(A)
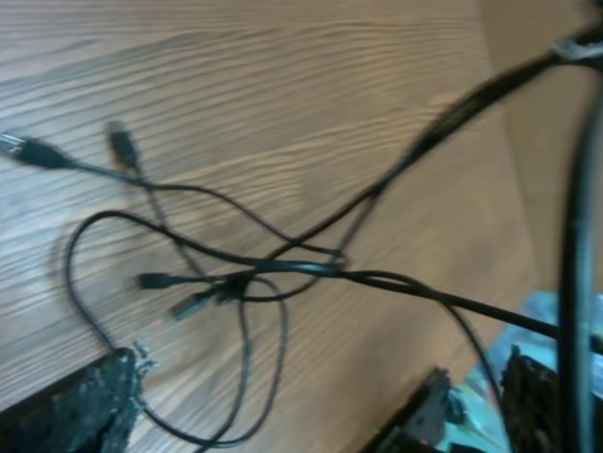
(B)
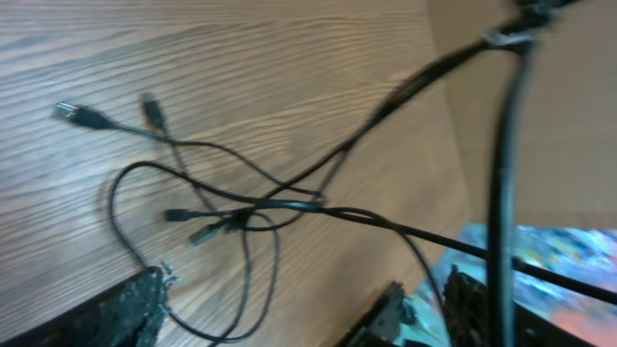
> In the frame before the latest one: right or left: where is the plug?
Left.
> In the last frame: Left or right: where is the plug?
Left.
